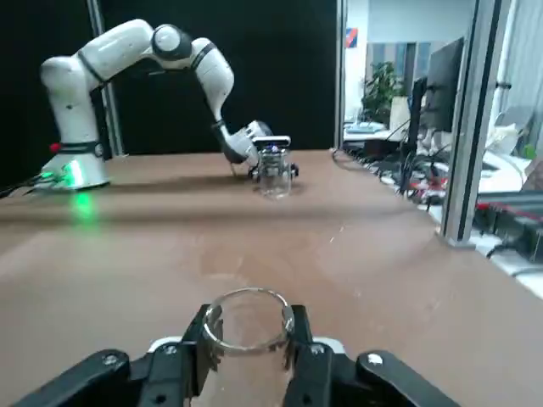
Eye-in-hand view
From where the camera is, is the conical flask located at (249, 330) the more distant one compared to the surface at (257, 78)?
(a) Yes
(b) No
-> b
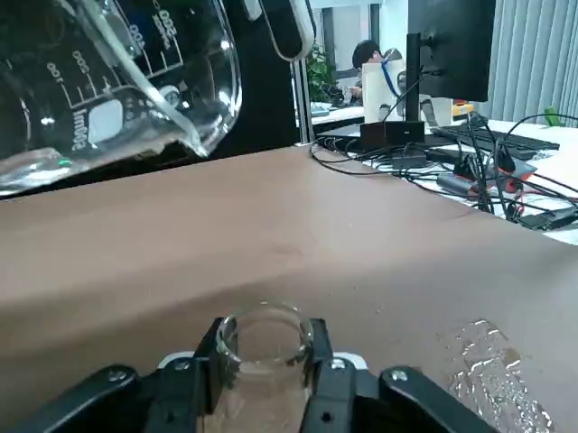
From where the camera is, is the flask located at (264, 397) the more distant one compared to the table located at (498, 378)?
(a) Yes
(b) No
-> b
